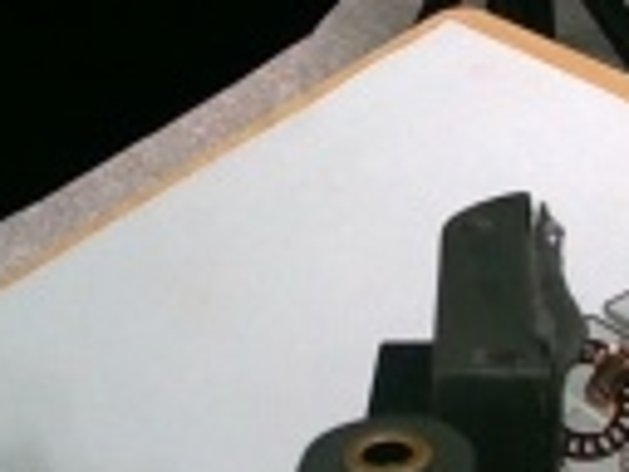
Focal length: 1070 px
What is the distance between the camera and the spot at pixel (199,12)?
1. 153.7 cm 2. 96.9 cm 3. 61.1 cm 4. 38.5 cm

1

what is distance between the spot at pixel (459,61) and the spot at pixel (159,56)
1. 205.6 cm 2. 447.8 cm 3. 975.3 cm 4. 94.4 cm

4

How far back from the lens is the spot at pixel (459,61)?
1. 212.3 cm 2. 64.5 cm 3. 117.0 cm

2

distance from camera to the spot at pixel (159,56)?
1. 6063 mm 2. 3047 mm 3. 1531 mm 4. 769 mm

3

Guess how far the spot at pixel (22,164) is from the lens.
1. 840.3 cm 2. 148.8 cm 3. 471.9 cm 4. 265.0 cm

2

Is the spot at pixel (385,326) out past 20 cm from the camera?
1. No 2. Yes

2

